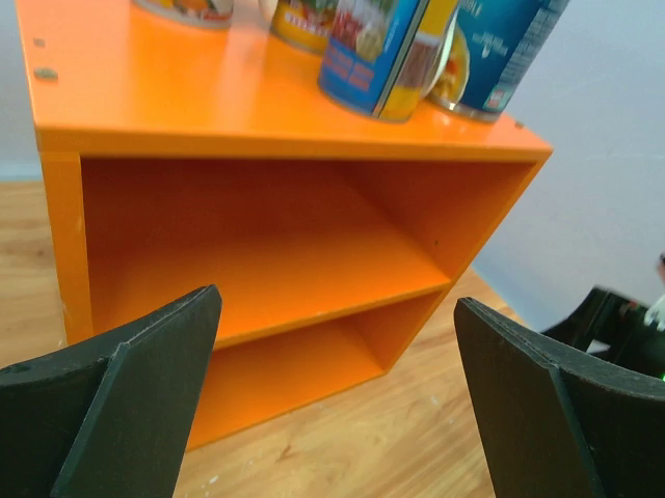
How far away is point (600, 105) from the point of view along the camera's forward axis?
2.120 ft

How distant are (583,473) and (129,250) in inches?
12.45

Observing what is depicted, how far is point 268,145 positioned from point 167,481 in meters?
0.137

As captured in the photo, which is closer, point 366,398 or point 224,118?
point 224,118

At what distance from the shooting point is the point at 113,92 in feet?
0.544

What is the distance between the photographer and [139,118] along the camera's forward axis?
158mm

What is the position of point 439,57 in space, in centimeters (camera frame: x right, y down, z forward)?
(6.2, -12.1, 24.9)

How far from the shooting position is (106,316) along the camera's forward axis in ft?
0.863

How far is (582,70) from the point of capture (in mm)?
659

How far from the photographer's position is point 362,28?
0.215 metres

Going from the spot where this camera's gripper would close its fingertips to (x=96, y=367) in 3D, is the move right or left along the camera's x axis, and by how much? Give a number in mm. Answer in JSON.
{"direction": "left", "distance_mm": 46}

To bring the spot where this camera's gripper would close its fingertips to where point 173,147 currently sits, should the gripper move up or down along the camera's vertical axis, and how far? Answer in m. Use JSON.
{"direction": "up", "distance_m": 0.061}

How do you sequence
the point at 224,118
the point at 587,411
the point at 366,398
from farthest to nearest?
the point at 366,398, the point at 224,118, the point at 587,411

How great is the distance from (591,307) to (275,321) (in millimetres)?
288

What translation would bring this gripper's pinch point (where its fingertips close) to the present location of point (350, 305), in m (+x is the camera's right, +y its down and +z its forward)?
(0.011, 0.027, 0.198)

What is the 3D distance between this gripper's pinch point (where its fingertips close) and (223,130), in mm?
89

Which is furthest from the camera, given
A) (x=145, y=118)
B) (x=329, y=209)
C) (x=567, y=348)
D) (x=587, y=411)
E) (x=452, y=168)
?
(x=329, y=209)

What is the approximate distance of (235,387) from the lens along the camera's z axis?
1.467 feet

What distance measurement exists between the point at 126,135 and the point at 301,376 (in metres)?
0.388

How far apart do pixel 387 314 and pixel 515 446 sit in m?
0.416

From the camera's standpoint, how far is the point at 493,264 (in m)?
0.838

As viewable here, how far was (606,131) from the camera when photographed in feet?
2.115

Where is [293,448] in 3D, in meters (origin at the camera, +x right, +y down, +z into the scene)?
(-0.048, 0.209, 0.430)

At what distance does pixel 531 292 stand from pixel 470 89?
1.952ft

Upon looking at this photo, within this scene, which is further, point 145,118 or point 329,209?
point 329,209

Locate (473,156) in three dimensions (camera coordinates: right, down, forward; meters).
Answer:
(0.092, -0.066, 0.277)
